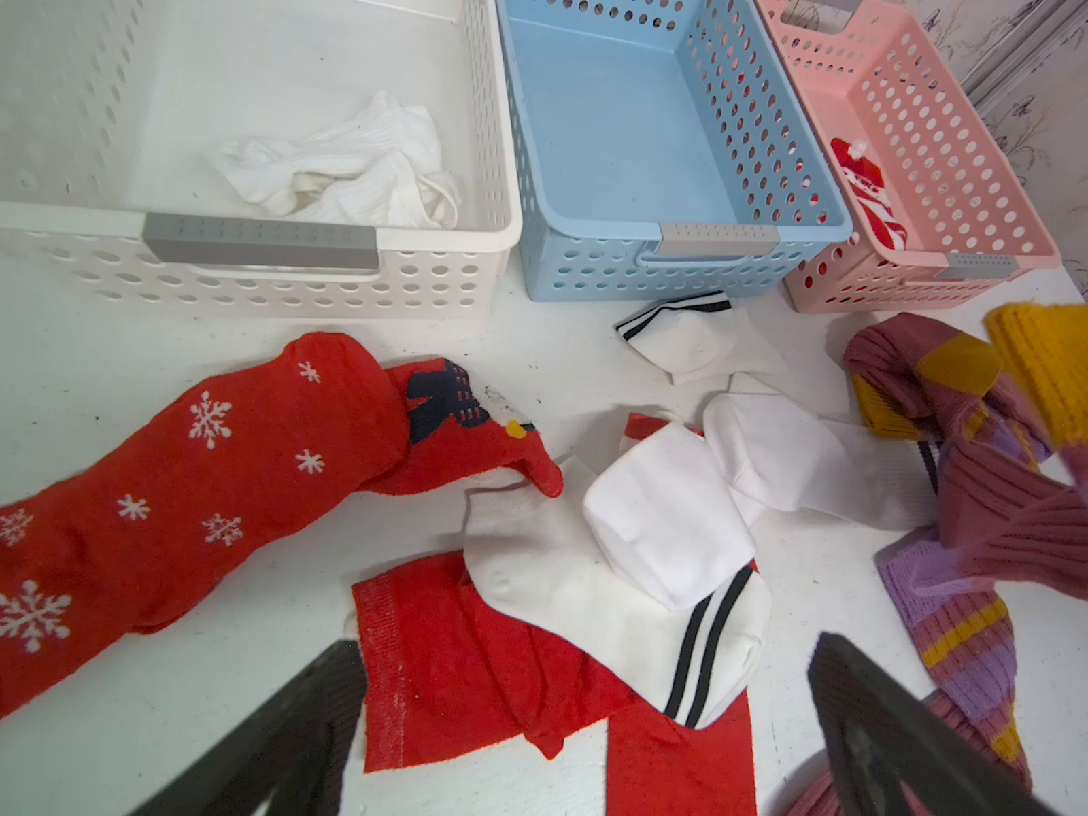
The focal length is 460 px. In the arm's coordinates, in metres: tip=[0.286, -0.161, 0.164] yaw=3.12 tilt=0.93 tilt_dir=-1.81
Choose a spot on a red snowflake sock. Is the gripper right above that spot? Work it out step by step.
Red snowflake sock: pixel (92, 562)
Spot straight below the gripper: (508, 643)
Gap right in the image ≈ -0.171 m
Gap up in the image ≈ 0.029 m
Image right, in the arm's axes = (cos(yaw), sin(yaw)) = (cos(3.12), sin(3.12)) = (-1.000, 0.022)
Image up, in the arm's axes = (-sin(yaw), cos(yaw)) = (-0.022, -1.000)
Move = gap right × image right + gap up × image up = -0.171 × (-1.000, 0.022) + 0.029 × (-0.022, -1.000) = (0.170, -0.033) m
New position = tip + move = (0.286, -0.161) + (0.170, -0.033) = (0.456, -0.194) m
Distance to move = √(0.170² + (-0.033)²) = 0.173 m
Lined up (within 0.02 m)? 0.173 ≥ 0.02, so no
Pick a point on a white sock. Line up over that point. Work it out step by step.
White sock: pixel (546, 579)
Spot straight below the gripper: (508, 643)
Gap right in the image ≈ 0.016 m
Gap up in the image ≈ 0.026 m
Image right, in the arm's axes = (cos(yaw), sin(yaw)) = (cos(3.12), sin(3.12)) = (-1.000, 0.022)
Image up, in the arm's axes = (-sin(yaw), cos(yaw)) = (-0.022, -1.000)
Move = gap right × image right + gap up × image up = 0.016 × (-1.000, 0.022) + 0.026 × (-0.022, -1.000) = (-0.017, -0.026) m
New position = tip + move = (0.286, -0.161) + (-0.017, -0.026) = (0.269, -0.187) m
Distance to move = √((-0.017)² + (-0.026)²) = 0.031 m
Lined up before the move (within 0.02 m)? 0.031 ≥ 0.02, so no
